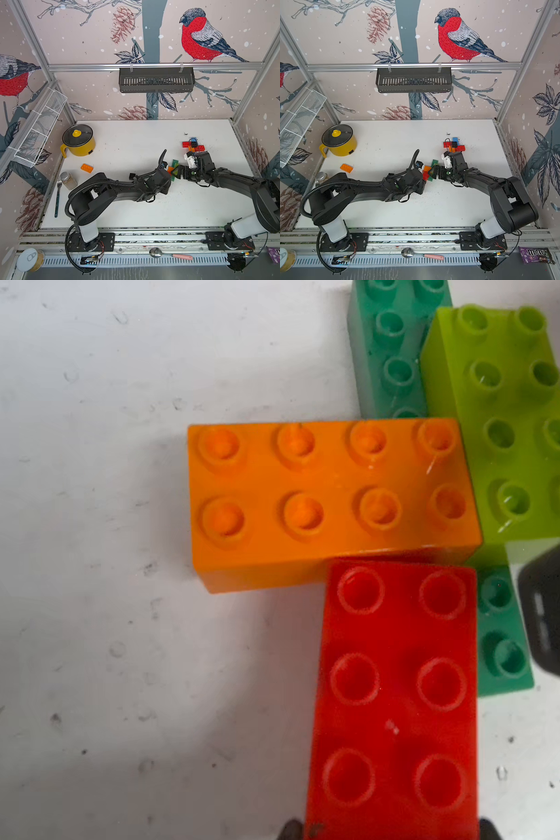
* **depth separation pixel x=469, y=764 to the orange brick at x=329, y=494:** 2.5 cm
* **distant one of pixel x=248, y=323, pixel x=84, y=808:** pixel x=248, y=323
* **depth reading for pixel x=340, y=319:** 16.5 cm
* **pixel x=544, y=495 depth (from camera):** 10.0 cm
* **camera-to-pixel x=207, y=836 distance:** 11.8 cm
* **pixel x=447, y=327 depth from viewpoint:** 11.6 cm
